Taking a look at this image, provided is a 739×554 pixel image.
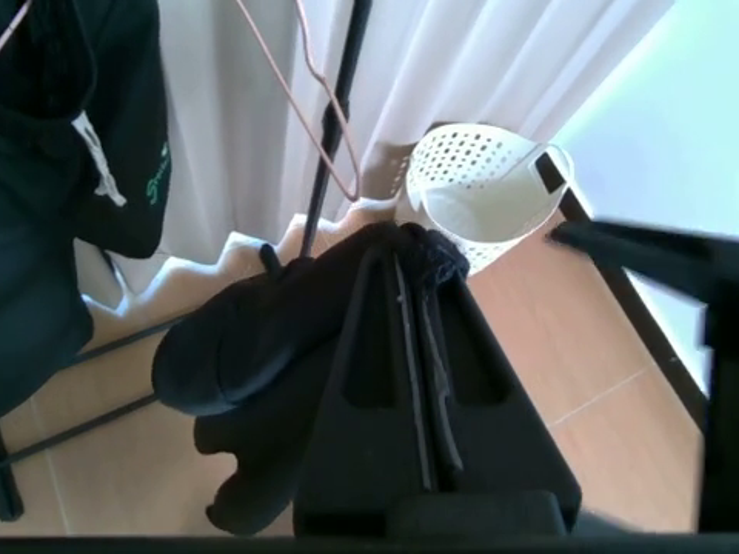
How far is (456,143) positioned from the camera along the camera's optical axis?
1.490 metres

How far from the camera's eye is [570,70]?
1.344 m

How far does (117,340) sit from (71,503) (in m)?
0.387

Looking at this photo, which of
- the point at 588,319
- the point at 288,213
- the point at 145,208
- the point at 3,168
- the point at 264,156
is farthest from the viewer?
the point at 588,319

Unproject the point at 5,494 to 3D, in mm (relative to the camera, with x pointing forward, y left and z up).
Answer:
(1094, 799, -479)

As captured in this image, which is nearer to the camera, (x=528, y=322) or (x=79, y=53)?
(x=79, y=53)

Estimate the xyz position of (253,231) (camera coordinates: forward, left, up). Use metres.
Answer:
(1.431, 0.329, 0.129)

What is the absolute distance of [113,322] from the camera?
4.323ft

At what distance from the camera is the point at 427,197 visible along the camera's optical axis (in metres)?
1.685

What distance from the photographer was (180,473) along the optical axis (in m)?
1.210

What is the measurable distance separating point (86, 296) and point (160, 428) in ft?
1.326

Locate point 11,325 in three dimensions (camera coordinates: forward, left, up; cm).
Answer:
(53.0, 38.0, -5.2)

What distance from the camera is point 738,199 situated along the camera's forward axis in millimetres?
1255

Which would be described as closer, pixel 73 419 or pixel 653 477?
pixel 73 419

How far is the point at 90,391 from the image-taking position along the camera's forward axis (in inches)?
48.79

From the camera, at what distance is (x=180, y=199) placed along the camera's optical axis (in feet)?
3.549

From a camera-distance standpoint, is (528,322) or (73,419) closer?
(73,419)

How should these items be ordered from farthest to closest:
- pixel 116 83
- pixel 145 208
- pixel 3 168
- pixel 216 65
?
pixel 216 65
pixel 145 208
pixel 116 83
pixel 3 168

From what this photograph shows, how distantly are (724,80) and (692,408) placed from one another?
3.174ft

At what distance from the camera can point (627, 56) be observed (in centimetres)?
138.3

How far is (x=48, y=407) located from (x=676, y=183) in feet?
5.681

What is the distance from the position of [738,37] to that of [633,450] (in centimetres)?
111.4

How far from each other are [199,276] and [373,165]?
582 mm
